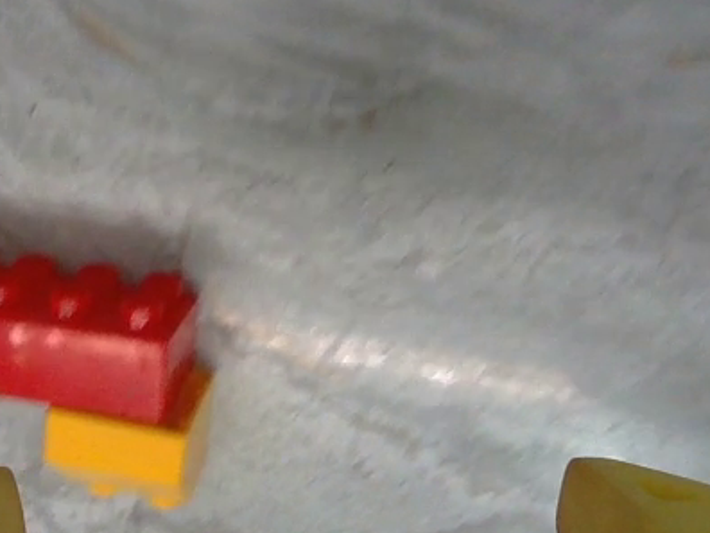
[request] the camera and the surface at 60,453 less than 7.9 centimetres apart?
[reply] No
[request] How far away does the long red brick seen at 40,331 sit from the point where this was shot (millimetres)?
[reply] That's 142 millimetres.
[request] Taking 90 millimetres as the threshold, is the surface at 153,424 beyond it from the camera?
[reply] Yes
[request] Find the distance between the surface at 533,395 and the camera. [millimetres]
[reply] 178 millimetres.
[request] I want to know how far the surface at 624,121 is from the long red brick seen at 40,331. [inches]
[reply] 5.3 inches
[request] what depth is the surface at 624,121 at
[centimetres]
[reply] Roughly 15.9 centimetres.
